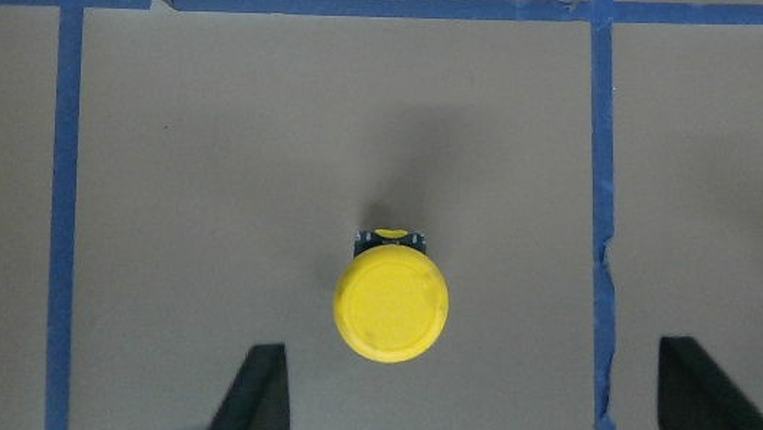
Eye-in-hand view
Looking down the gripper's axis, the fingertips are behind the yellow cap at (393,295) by 7.1 centimeters.
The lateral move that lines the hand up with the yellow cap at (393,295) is 2.1 centimeters to the left.
